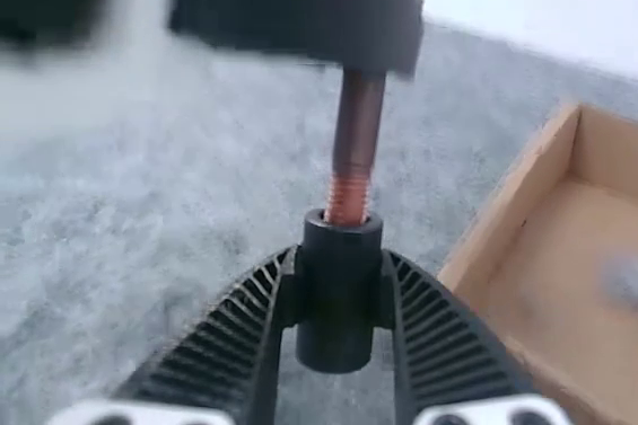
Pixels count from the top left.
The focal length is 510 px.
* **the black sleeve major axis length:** 3.4 centimeters
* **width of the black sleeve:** 1.9 centimeters
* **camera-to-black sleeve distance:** 11.2 centimeters
